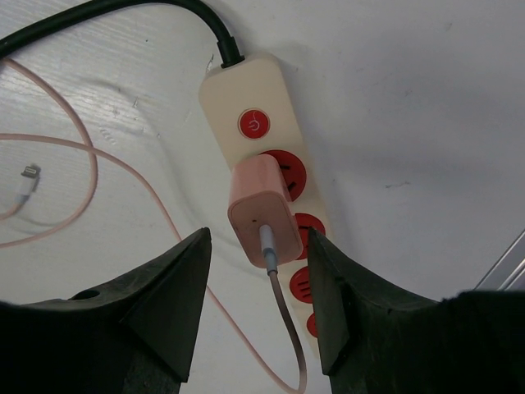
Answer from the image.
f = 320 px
Q: from the fingertips to the beige power strip, what's the x, y, z offset in millimeters? axes are x right, y up, z backward.
A: [-7, 69, -17]
Q: What move, in millimeters along the camera axes (x right, y up, z backward), would bring the gripper's fingertips exactly to the pink plug?
A: [1, 18, 7]
